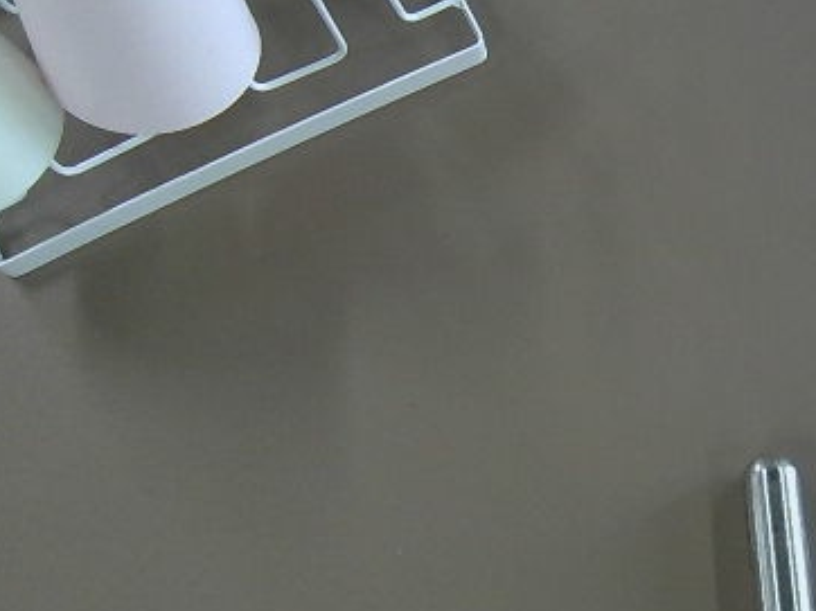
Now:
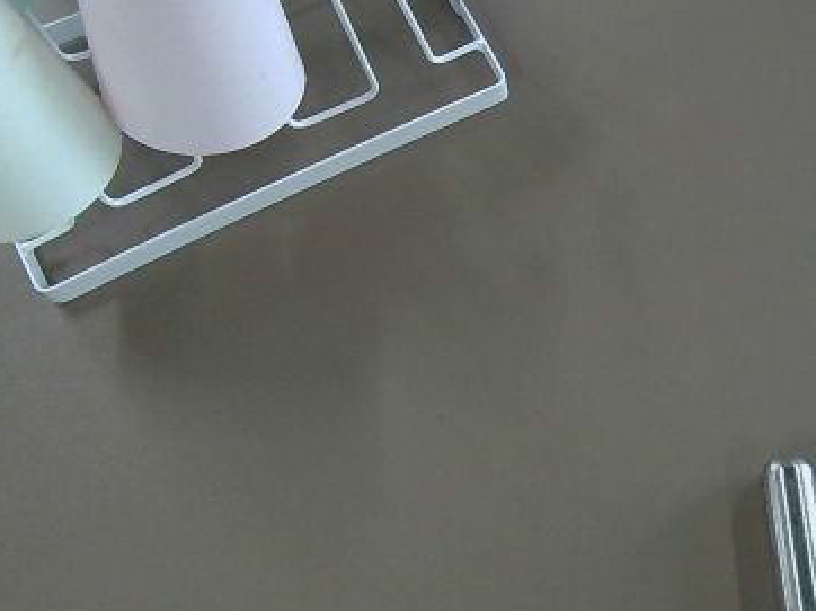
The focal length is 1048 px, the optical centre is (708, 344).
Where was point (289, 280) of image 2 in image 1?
[254, 256]
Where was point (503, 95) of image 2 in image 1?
[482, 57]
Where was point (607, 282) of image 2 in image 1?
[588, 264]
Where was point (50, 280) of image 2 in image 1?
[5, 253]
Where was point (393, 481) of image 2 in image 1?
[361, 472]
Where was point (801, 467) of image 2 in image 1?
[785, 469]
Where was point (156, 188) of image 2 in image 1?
[112, 155]
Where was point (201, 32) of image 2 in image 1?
[138, 8]
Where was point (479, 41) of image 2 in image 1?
out of view
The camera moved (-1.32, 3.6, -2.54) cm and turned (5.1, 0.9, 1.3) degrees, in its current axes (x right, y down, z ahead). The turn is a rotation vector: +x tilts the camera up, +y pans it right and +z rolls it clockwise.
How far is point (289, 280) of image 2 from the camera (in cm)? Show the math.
Match in image 1: (254, 256)
Lens distortion: small
Corrected for the turn = (254, 256) rotated by (-5.1, -0.9, -1.3) degrees = (235, 360)
Disparity in y = 360 − 280 = 80 px
Pixels from centre = 360 − 344 = 16 px
Depth = (focal length × move down − pixels from centre × move ahead) / disparity = (1048 × 3.6 − 16 × (-2.54)) / 80 = (3772.8 − (-40.64)) / 80 = 3813.44 / 80 = 47.7 cm
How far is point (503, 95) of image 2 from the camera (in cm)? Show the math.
Match in image 1: (482, 57)
Lens distortion: small
Corrected for the turn = (482, 57) rotated by (-5.1, -0.9, -1.3) degrees = (464, 160)
Disparity in y = 160 − 95 = 65 px
Pixels from centre = 160 − 344 = -184 px
Depth = (focal length × move down − pixels from centre × move ahead) / disparity = (1048 × 3.6 − (-184) × (-2.54)) / 65 = (3772.8 − 467.36) / 65 = 3305.44 / 65 = 50.9 cm
